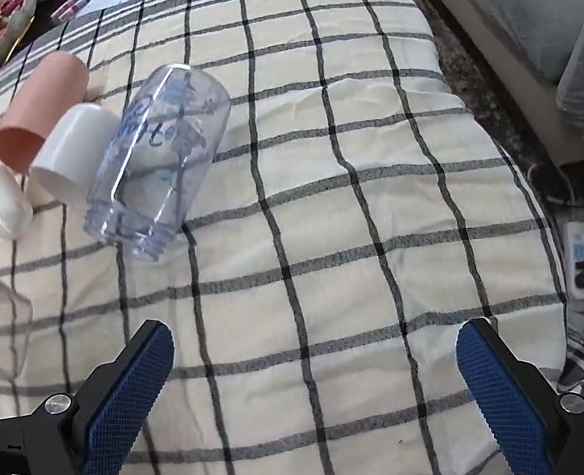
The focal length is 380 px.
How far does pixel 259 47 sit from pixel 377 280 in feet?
0.768

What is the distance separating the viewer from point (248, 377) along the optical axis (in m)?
0.216

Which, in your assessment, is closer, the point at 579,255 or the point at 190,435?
the point at 190,435

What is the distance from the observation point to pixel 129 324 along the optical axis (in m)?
0.236

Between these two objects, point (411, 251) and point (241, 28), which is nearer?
point (411, 251)

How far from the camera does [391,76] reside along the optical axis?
287mm

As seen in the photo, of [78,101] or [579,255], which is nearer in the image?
[78,101]

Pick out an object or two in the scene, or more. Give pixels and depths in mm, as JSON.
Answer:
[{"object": "cloth", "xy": [341, 227], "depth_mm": 243}]

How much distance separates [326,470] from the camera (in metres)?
0.189

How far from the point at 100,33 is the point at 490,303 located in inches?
19.08

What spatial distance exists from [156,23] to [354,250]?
33.2 centimetres

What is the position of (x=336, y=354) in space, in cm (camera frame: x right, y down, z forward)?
(2.5, 6.8, 21.4)

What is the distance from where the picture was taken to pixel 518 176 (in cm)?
24.1

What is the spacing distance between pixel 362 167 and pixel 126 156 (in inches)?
6.10

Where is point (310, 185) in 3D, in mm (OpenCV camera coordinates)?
(13, -35, 257)

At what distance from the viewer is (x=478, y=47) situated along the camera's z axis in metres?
0.722

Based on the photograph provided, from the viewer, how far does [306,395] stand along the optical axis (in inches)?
8.18

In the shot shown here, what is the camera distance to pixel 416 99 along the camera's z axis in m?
0.274
